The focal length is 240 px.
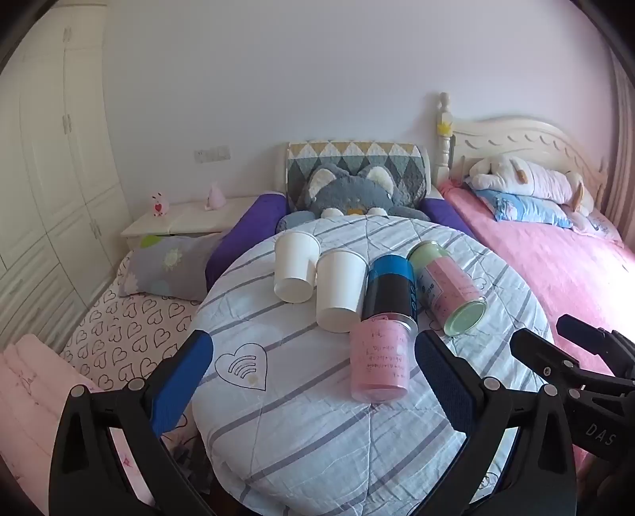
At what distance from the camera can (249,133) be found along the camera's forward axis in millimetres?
1194

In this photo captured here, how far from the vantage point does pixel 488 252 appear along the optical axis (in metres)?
0.401

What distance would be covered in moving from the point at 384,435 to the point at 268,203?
0.977m

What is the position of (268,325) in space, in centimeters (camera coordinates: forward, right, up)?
(30.3, -5.6, -8.2)

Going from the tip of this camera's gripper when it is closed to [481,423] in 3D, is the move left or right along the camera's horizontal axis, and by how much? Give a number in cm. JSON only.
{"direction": "right", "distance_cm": 4.9}

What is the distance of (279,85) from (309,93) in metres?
0.164

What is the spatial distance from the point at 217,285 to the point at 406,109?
120.5 cm

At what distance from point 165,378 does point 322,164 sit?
1.081 metres

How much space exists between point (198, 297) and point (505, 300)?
3.365 feet

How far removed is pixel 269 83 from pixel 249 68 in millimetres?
154

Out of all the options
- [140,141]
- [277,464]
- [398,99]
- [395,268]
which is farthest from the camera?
[140,141]

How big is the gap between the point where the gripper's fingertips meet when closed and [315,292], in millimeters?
222

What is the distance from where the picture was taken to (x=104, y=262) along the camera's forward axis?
1332 millimetres

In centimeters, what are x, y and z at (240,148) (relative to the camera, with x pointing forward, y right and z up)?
(124.8, -40.4, 64.3)

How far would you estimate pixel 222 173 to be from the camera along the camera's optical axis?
1.344m

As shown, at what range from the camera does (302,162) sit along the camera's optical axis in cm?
108.1

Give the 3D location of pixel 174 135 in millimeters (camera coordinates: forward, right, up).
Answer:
(1219, -868, 796)

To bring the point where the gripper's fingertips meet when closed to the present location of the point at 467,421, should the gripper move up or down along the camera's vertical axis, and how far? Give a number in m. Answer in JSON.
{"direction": "down", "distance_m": 0.018}

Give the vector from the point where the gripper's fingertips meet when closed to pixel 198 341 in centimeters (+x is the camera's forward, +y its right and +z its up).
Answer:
(-3.8, -4.8, 0.0)

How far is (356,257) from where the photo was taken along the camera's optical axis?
1.023 ft

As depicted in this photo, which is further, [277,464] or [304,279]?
[304,279]

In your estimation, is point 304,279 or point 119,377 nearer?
point 304,279

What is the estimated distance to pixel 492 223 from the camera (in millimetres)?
793

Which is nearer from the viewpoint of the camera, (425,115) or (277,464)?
(277,464)

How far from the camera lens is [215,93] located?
1064mm

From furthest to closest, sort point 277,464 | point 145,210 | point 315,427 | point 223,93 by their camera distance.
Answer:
point 145,210, point 223,93, point 315,427, point 277,464

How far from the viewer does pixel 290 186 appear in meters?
1.113
